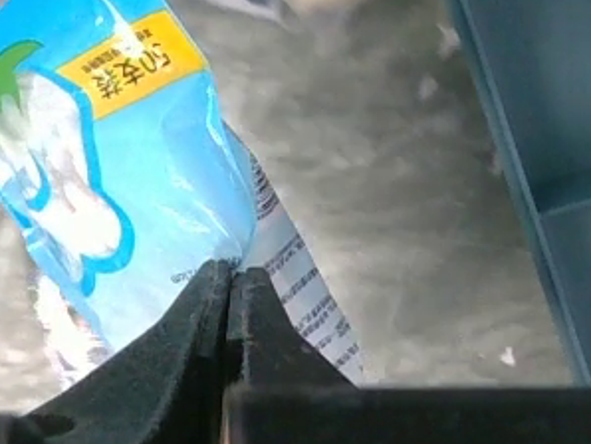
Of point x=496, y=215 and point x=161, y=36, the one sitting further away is point x=496, y=215.
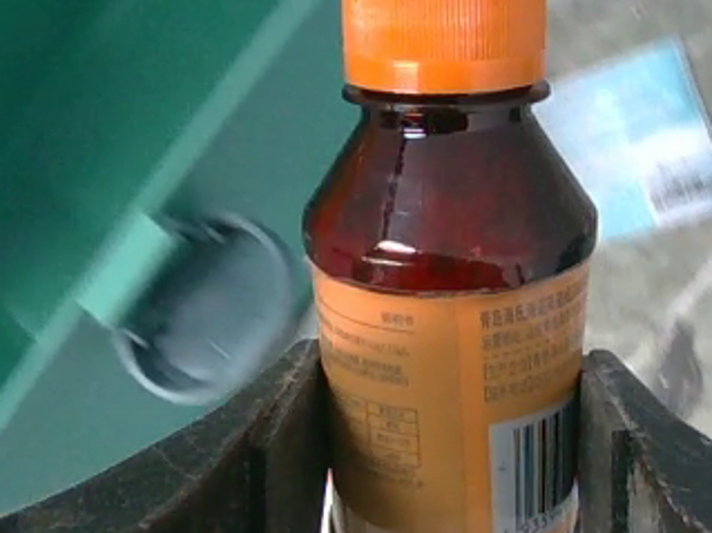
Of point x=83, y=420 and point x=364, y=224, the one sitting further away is point x=83, y=420.
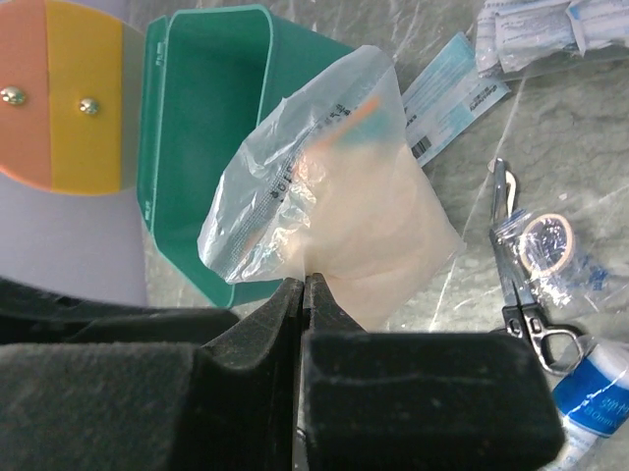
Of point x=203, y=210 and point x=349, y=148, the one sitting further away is point x=203, y=210.
